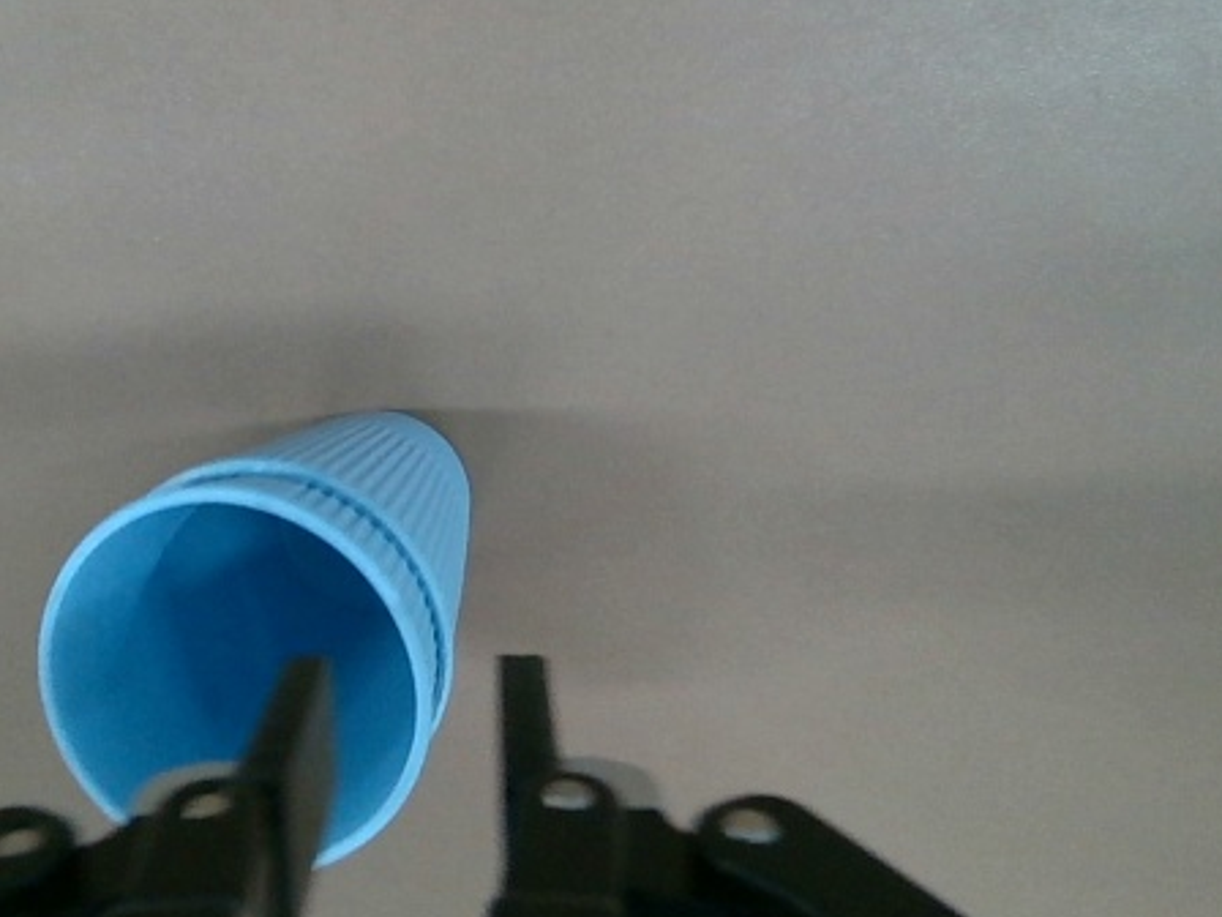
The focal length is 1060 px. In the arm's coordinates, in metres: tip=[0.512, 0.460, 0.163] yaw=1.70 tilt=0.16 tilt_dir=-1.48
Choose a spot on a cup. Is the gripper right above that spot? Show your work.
Cup: pixel (230, 604)
Going straight down, the gripper lands at: (527, 464)
Error right in the image: about -0.077 m
Error up in the image: about -0.029 m
Image right, in the arm's axes = (cos(yaw), sin(yaw)) = (cos(1.70), sin(1.70)) = (-0.129, 0.992)
Image up, in the arm's axes = (-sin(yaw), cos(yaw)) = (-0.992, -0.129)
Move = error right * image right + error up * image up = -0.077 * (-0.129, 0.992) + (-0.029) * (-0.992, -0.129) = (0.039, -0.073) m
Target = tip + move = (0.512, 0.460) + (0.039, -0.073) = (0.551, 0.387) m
Distance to move = sqrt(0.039^2 + (-0.073)^2) = 0.083 m
Lined up (within 0.02 m)? 0.083 >= 0.02, so no
